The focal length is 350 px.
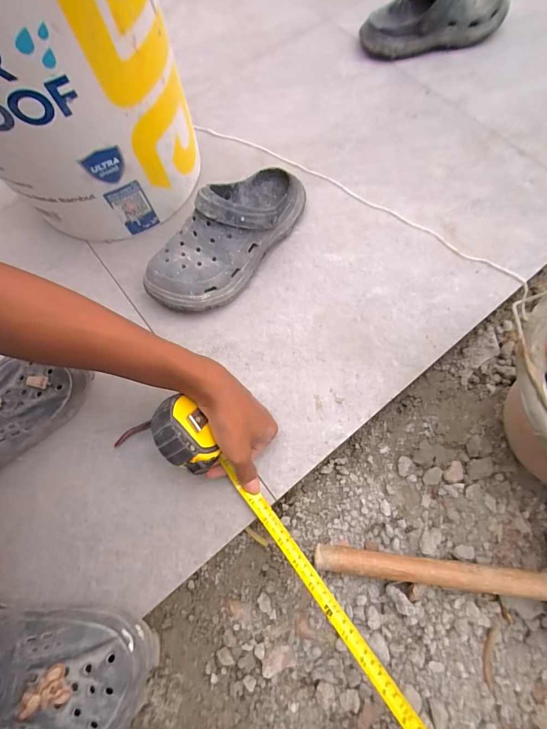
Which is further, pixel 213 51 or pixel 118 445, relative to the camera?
pixel 213 51

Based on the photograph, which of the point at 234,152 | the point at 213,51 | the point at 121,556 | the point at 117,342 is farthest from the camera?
the point at 213,51

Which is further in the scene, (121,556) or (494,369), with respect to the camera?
(494,369)

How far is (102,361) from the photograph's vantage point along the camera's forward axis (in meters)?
0.316

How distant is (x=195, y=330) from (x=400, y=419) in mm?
286

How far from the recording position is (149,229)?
497 millimetres

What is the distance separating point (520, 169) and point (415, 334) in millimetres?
319

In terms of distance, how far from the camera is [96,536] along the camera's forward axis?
39.7 centimetres

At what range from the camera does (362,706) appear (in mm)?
389

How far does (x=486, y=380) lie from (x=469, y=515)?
0.561 feet

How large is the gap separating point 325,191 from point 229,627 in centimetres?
56.6

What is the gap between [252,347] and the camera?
0.446 m

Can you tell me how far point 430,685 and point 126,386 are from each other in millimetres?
468

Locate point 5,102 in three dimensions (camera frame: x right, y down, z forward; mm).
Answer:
(-234, -230, 300)

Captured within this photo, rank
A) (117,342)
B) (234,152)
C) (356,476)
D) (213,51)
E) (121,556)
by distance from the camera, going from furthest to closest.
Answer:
(213,51), (234,152), (356,476), (121,556), (117,342)

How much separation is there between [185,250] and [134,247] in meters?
0.114

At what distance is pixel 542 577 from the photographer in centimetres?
36.5

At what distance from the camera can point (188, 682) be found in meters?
0.392

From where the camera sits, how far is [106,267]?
19.36 inches

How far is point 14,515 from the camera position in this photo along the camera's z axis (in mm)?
409

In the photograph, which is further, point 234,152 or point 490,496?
point 234,152

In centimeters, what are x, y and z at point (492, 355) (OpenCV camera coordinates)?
(29.8, -1.3, 47.0)

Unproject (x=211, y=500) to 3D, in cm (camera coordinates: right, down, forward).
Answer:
(-6.7, 14.8, 40.0)
